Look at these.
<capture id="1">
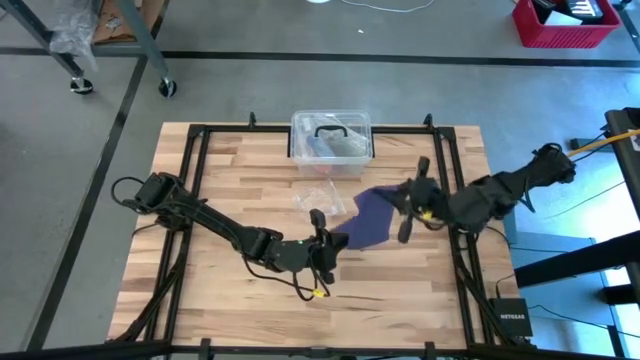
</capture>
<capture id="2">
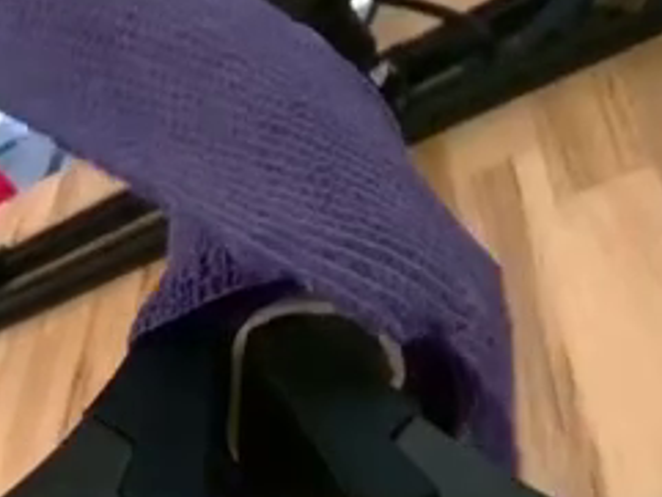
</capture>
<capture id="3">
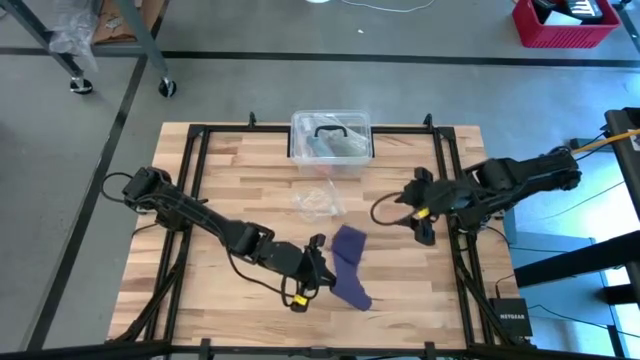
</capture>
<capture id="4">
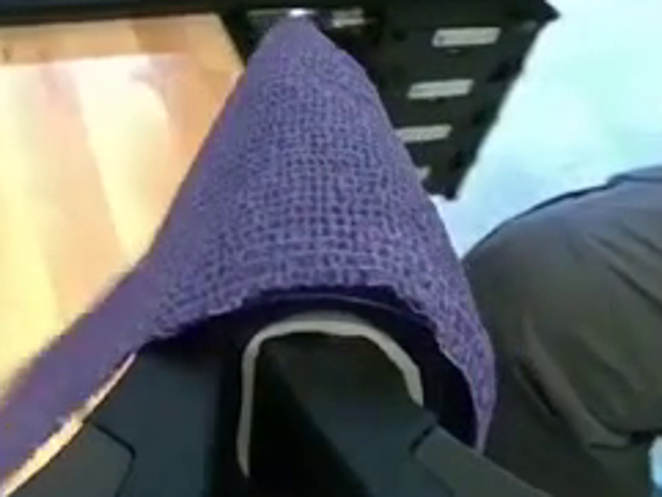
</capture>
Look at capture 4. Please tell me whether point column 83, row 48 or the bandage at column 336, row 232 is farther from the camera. Point column 83, row 48.
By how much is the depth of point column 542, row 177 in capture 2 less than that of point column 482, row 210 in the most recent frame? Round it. 102cm.
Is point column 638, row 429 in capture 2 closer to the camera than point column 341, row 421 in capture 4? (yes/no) No.
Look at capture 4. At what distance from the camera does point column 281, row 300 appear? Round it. Roughly 10cm.
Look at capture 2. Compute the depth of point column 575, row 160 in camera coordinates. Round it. Roughly 45cm.
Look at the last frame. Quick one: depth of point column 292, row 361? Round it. Roughly 9cm.
